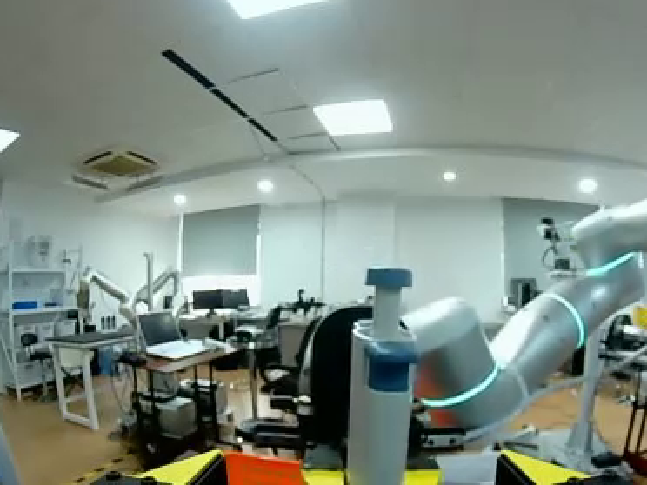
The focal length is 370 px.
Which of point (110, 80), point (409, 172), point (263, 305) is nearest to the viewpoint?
point (110, 80)

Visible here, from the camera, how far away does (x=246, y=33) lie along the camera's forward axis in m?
1.95

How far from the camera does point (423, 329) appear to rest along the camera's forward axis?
14.50 inches

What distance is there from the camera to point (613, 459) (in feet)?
4.57

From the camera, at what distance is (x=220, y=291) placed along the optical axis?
5.83 m

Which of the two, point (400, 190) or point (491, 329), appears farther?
point (400, 190)

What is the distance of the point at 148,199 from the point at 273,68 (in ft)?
11.76

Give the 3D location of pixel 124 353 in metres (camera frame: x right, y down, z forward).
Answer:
(-1.209, 0.598, 1.909)

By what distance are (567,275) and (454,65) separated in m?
1.55

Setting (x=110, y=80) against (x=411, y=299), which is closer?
(x=110, y=80)

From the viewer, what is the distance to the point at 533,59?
75.76 inches

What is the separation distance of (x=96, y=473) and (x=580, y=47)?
3993 mm

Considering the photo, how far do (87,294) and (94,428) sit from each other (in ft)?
3.67

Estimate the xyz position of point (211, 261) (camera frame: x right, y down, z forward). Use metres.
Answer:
(-1.904, 0.271, 6.091)

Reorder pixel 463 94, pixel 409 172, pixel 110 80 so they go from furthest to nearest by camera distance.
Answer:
pixel 409 172, pixel 463 94, pixel 110 80

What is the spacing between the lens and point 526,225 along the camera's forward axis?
4854 mm

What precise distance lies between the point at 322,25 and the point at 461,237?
390.8 cm

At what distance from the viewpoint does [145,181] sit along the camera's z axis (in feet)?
14.80

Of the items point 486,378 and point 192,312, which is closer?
point 486,378

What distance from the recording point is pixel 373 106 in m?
2.85

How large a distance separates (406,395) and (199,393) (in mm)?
2790

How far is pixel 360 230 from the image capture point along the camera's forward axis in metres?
5.36

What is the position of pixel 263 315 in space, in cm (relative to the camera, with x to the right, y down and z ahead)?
(-89.7, 106.2, 535.7)
